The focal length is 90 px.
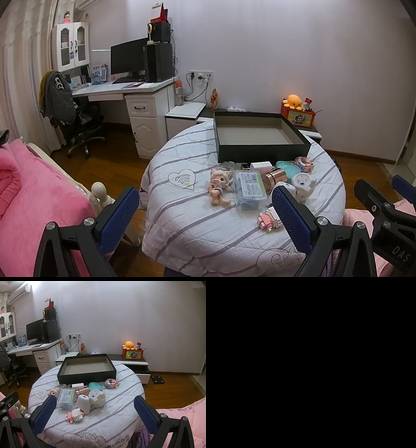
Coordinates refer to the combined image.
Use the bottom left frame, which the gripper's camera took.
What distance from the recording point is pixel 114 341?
1583mm

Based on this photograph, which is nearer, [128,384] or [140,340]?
[128,384]

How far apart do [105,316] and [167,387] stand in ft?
5.491

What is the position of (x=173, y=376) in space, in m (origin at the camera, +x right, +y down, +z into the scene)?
(1.675, 0.252, 1.690)

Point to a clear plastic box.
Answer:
(66,399)

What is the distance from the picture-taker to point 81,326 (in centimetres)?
149.5

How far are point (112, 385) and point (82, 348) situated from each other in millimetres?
1282

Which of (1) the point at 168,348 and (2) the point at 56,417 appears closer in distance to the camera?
(2) the point at 56,417

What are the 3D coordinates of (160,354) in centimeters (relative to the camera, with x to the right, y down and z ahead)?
(117.5, -21.8, 161.3)

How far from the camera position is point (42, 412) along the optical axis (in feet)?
0.216

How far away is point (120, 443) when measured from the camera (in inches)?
8.15

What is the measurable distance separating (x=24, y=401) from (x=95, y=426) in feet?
5.056

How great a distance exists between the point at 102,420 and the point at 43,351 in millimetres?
1290

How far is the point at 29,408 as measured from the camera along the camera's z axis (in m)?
0.265

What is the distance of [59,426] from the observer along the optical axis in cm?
21.7

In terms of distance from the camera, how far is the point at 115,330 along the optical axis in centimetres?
150.8

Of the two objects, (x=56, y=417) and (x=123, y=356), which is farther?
(x=123, y=356)

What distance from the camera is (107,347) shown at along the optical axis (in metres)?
1.638

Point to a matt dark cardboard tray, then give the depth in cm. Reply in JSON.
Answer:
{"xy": [87, 374], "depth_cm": 40.7}
